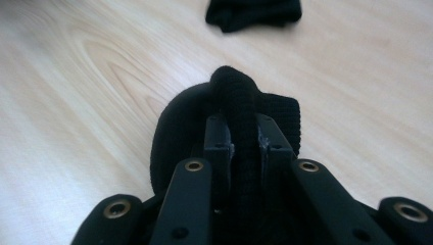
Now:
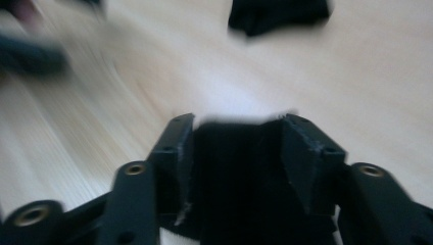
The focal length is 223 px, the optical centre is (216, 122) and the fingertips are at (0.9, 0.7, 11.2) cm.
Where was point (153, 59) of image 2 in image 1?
[128, 43]
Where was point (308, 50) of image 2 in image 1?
[278, 50]
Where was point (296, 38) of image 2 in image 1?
[268, 37]
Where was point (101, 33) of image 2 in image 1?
[71, 7]
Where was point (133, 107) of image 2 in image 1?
[106, 92]
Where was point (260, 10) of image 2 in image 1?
[238, 6]
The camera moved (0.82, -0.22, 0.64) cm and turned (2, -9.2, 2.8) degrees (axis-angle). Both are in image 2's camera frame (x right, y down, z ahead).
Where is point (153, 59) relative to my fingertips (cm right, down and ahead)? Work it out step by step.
In image 1: (128, 43)
Lens distortion: small, but the parallax is too slight for a reliable depth
Depth ≈ 20.0 cm
Right of the camera = (x − centre x) × depth / focal length = (153 − 216) × 20.0 / 223 = -5.7 cm
Down from the camera = (y − centre y) × depth / focal length = (59 − 122) × 20.0 / 223 = -5.7 cm
From the fingertips = (right, down, depth) − fingertips = (-5.7, -5.7, 20.0) − (0.9, 0.7, 11.2) = (-6.6, -6.4, 8.8) cm
Between the fingers? no
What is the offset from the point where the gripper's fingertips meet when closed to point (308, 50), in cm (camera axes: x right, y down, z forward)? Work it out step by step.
In image 1: (278, 50)
Lens distortion: small
Corrected for the turn = (278, 50) rotated by (-2, 9.2, -2.8) degrees = (314, 51)
Parallax in x = 314 − 308 = 6 px, too small to triangulate
Depth ≈ 19.3 cm
Right of the camera ≈ 8.1 cm
Down from the camera ≈ -6.3 cm
From the fingertips = (right, down, depth) − fingertips = (8.1, -6.3, 19.3) − (0.9, 0.7, 11.2) = (7.2, -7.0, 8.1) cm
Between the fingers? no
